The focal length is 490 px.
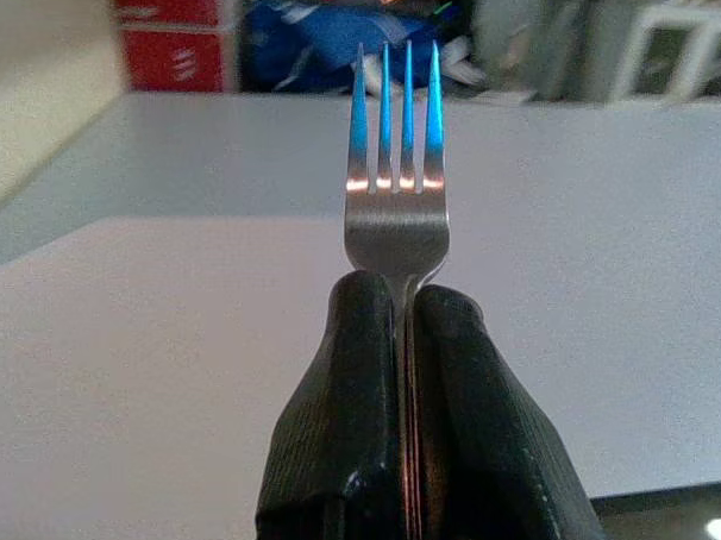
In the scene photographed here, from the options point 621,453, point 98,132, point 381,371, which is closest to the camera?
point 381,371

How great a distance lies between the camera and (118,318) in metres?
0.24

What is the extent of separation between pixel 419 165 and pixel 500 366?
0.239ft

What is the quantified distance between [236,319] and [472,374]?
7.80 inches

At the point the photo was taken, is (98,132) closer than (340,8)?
Yes

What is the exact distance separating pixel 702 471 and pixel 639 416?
29 mm

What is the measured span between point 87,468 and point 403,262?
142 millimetres

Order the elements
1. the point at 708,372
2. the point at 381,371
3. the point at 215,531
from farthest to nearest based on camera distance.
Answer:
the point at 708,372, the point at 215,531, the point at 381,371

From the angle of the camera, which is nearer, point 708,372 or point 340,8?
point 708,372

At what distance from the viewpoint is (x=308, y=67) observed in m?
0.85

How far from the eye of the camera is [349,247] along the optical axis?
11.9 cm

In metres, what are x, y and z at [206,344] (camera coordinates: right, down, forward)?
(-0.074, 0.036, 0.230)

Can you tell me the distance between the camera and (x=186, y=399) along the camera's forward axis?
0.658 ft

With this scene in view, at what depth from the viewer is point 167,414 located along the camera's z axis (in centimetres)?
19.3

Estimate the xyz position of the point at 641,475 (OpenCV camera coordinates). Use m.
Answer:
(0.112, 0.082, 0.188)

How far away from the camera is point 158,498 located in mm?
161

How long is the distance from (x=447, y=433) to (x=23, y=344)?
237mm

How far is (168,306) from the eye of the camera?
0.26 m

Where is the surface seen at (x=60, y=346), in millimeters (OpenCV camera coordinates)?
(-142, 36, 224)

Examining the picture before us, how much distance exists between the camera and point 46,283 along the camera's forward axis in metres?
0.27

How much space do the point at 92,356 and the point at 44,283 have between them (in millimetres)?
81

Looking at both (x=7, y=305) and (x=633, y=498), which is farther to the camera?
(x=7, y=305)

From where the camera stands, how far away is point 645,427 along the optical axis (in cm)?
20.7
